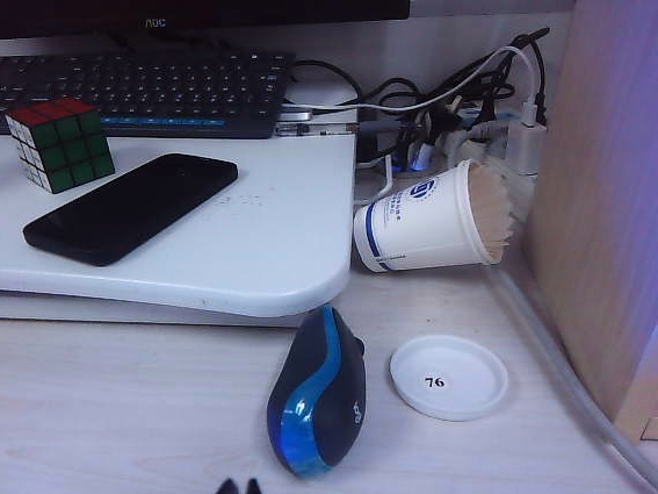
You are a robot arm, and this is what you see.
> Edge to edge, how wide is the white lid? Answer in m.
Best guess: 0.071m.
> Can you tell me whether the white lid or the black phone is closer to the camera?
Pretty sure it's the white lid.
